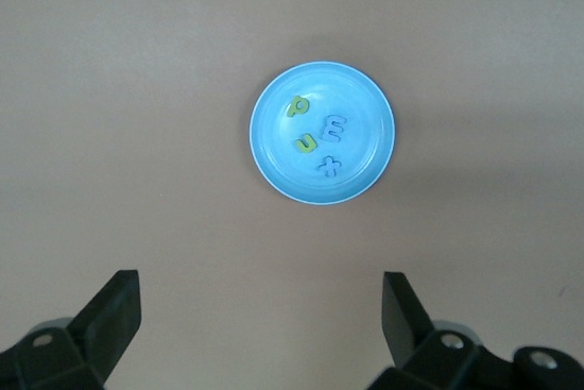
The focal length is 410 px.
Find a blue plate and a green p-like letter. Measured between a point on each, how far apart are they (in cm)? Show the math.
Blue plate: at (322, 121), depth ≈ 58.6 cm
Green p-like letter: at (301, 103), depth ≈ 58.3 cm
Offset in the image plane ≈ 3.9 cm
Depth offset = 58.6 − 58.3 = 0.3 cm
Total distance = √(offset in the image plane² + depth offset²) = √(3.9² + 0.3²) = 3.9 cm
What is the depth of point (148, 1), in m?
0.576
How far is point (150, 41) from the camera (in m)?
0.584
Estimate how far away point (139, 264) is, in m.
0.633
